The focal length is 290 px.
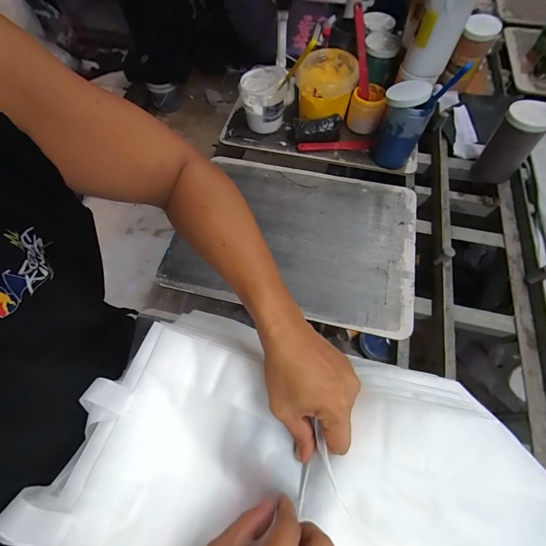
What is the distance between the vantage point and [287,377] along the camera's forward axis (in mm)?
261

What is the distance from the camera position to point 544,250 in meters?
0.681

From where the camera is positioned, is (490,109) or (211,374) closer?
(211,374)

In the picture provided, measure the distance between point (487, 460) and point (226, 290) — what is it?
0.495 meters

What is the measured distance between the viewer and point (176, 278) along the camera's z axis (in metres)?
0.644

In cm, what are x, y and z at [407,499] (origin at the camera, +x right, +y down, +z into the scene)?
(11.4, 19.1, 24.5)

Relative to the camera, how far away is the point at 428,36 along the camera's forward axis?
0.623m

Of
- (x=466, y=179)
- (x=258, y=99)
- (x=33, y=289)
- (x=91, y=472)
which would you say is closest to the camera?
(x=33, y=289)

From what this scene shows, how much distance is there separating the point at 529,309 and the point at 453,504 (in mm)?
567

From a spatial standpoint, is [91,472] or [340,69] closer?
[91,472]

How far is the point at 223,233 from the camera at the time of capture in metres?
0.306

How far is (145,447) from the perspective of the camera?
30.5 centimetres

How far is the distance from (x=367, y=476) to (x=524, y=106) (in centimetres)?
84.0

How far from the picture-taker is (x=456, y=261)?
1.388 meters

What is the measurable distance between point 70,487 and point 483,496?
0.372 meters

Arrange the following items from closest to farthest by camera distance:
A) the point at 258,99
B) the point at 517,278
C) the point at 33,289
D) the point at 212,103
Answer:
the point at 33,289, the point at 517,278, the point at 258,99, the point at 212,103

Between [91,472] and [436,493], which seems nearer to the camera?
[436,493]

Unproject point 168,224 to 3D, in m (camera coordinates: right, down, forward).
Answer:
(-0.603, -0.278, 1.666)

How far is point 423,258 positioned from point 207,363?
130.4 cm

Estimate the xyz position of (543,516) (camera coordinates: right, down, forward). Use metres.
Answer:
(0.206, 0.185, 0.220)

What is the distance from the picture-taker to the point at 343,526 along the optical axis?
257 mm

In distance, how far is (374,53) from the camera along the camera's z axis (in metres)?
0.777

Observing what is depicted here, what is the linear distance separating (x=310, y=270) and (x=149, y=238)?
4.238ft
